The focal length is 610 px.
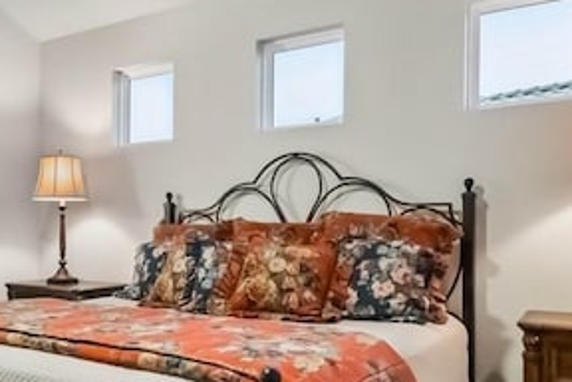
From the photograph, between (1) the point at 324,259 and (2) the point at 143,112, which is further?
(2) the point at 143,112

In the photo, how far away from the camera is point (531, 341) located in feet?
8.49

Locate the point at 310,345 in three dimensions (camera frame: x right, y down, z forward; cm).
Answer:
(7, 49, 193)

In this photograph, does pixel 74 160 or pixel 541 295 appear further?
pixel 74 160

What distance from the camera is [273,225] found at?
329cm

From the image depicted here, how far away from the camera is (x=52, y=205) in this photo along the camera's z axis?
468 centimetres

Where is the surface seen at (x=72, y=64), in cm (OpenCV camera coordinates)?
(-167, -98, 462)

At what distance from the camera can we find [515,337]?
313 centimetres

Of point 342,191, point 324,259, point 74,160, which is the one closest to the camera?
point 324,259

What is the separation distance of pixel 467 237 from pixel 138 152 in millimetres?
2267

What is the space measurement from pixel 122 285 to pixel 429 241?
2151 mm

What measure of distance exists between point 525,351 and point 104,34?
3481 millimetres

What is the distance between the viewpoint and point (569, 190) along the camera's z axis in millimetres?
3079

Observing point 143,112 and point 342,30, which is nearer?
point 342,30

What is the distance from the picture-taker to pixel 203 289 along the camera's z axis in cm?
297

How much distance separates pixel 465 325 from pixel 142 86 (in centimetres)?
280

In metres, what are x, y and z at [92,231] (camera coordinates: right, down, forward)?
(-1.47, 0.31, 4.43)

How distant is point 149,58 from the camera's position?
14.0 ft

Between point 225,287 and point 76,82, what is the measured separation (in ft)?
8.14

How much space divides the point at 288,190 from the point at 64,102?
211 cm

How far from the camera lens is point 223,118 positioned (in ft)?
13.0

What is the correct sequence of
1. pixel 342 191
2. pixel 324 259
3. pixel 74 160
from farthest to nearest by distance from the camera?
pixel 74 160 > pixel 342 191 > pixel 324 259

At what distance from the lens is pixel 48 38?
472cm
